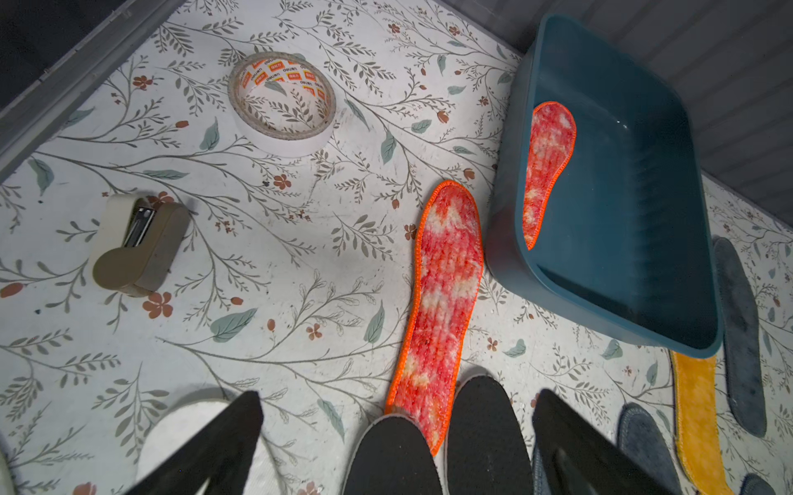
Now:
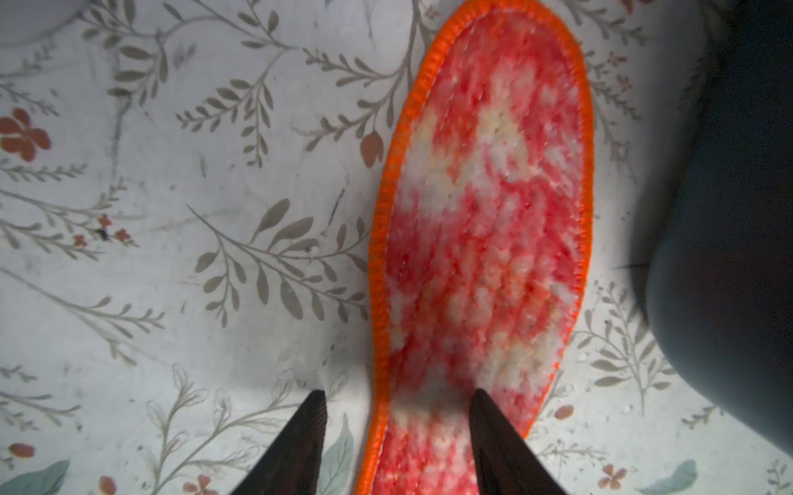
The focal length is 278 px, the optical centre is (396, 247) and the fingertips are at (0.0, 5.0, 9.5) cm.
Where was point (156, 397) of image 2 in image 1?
[304, 282]
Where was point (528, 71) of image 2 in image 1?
[460, 200]
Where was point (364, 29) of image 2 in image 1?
[394, 172]
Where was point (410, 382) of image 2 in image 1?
[429, 289]
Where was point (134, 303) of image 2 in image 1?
[305, 242]
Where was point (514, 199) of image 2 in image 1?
[459, 233]
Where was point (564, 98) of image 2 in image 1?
[470, 209]
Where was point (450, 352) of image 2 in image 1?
[442, 280]
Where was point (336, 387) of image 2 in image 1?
[379, 287]
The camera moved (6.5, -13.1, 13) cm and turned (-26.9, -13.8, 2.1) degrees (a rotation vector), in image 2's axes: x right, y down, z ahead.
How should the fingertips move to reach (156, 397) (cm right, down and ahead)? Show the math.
In image 1: (304, 282)
Lens distortion: small
Corrected for the turn = (304, 282) rotated by (26.9, 13.8, -2.1) degrees = (371, 150)
Shift in y = 150 - 397 = -247 px
Pixels from centre = 150 - 247 = -97 px
Depth = (focal length * move down - pixels from centre * move ahead) / shift = (278 * (-13.1) - (-97) * 13) / (-247) = (-3641.8 - (-1261)) / (-247) = -2380.8 / (-247) = 9.6 cm
Right of the camera ~ -8.4 cm
Down from the camera ~ 4.9 cm
Offset = (right, down, depth) - fingertips = (-8.4, 4.9, 9.6) - (0.0, 5.0, 9.5) = (-8.4, -0.1, 0.1) cm
If I closed now, would that point be between the fingertips? no
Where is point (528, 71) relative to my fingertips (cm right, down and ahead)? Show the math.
In image 1: (460, 200)
Lens distortion: small, but non-square pixels can throw off triangulation
Estimated depth ~ 8.9 cm
Right of the camera ~ 4.3 cm
Down from the camera ~ -5.3 cm
Offset = (right, down, depth) - fingertips = (4.3, -5.3, 8.9) - (0.0, 5.0, 9.5) = (4.3, -10.3, -0.6) cm
If I closed now, would that point be between the fingertips? no
